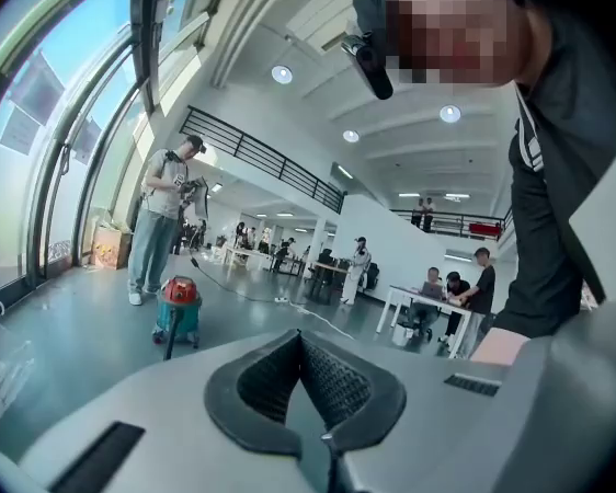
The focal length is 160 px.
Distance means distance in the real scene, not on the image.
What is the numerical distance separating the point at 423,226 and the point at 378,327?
211.24 inches

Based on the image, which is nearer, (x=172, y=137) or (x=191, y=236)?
(x=172, y=137)

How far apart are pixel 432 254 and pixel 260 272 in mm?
5177

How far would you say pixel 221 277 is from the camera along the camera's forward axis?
3043mm

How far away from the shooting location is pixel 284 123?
4.803 meters

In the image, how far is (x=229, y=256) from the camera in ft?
17.023

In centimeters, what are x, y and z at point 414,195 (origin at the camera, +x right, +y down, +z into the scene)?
(620.9, -295.3, 857.7)

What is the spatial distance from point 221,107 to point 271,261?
5.157m

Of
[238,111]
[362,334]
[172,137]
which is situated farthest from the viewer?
[238,111]

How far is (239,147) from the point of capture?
407.1cm

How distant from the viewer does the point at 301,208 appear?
6302 mm

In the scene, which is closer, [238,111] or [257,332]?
[257,332]

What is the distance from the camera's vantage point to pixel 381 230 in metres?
5.456

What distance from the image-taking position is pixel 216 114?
3440mm

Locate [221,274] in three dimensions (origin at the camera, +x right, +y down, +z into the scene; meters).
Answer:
(-1.864, 0.608, 3.287)

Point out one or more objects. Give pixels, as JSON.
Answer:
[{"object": "person", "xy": [164, 219]}]

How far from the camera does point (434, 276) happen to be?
8.456 ft

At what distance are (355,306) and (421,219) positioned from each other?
4855 mm
